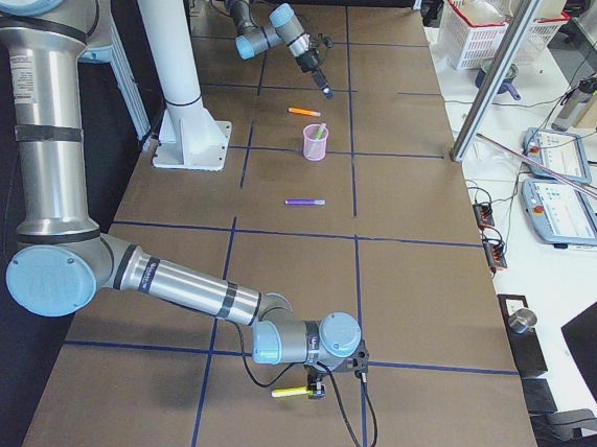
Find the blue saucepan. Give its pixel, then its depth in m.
(507, 88), 1.765 m
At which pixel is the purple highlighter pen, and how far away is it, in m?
(288, 202), 1.320 m
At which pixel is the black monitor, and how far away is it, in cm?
(593, 335), 90.7 cm
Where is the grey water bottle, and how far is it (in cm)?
(574, 102), 158.4 cm
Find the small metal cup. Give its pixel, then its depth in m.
(523, 320), 1.091 m
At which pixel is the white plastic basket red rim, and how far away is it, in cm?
(472, 32), 180.3 cm
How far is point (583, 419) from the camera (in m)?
1.014
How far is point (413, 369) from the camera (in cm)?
99.7
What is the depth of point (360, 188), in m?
1.361
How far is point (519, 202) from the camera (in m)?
1.462
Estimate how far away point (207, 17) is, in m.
2.068
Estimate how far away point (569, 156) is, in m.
1.833
